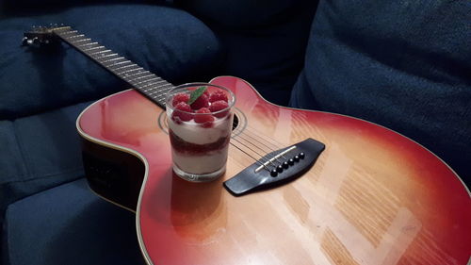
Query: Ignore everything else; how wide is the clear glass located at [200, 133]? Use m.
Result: 0.086 m.
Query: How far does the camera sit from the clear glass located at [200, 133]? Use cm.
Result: 61.6 cm.
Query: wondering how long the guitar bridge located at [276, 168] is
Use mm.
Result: 156 mm.
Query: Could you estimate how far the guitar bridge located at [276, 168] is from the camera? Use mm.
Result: 660 mm.
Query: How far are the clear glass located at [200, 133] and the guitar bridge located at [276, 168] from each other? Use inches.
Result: 5.0 in.
